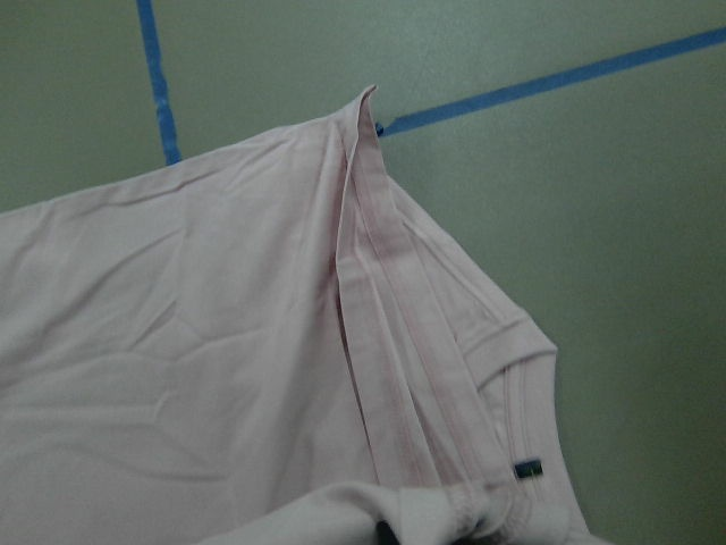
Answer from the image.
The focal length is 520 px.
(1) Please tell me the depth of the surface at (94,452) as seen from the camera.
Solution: It's about 10.7 in away.
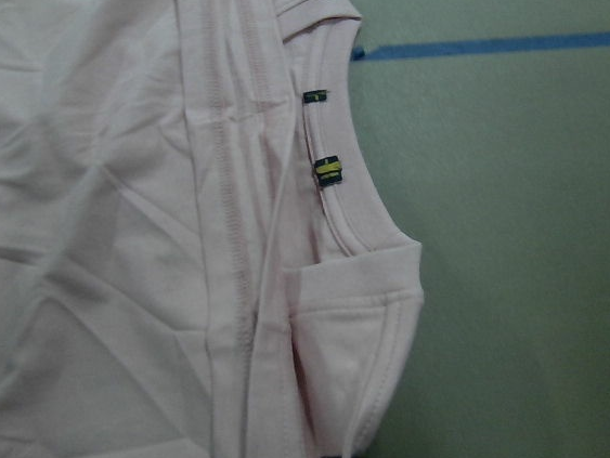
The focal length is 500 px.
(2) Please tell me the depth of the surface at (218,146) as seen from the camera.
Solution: It's about 9.7 in away.
